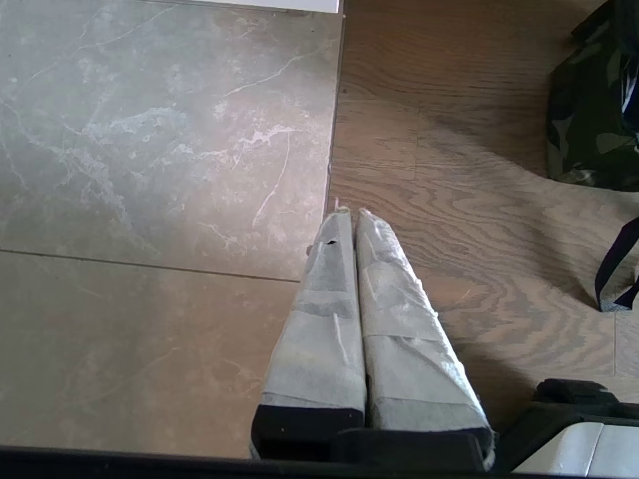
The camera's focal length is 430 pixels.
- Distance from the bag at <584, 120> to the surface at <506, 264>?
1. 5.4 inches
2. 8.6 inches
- 2. 8.6 inches
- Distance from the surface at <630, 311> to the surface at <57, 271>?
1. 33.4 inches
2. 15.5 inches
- 1. 33.4 inches
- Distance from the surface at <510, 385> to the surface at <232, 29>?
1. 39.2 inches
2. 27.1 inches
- 2. 27.1 inches
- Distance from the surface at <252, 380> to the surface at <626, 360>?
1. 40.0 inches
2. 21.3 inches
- 2. 21.3 inches
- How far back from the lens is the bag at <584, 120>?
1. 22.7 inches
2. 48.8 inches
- 1. 22.7 inches
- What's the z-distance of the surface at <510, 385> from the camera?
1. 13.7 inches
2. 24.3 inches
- 2. 24.3 inches
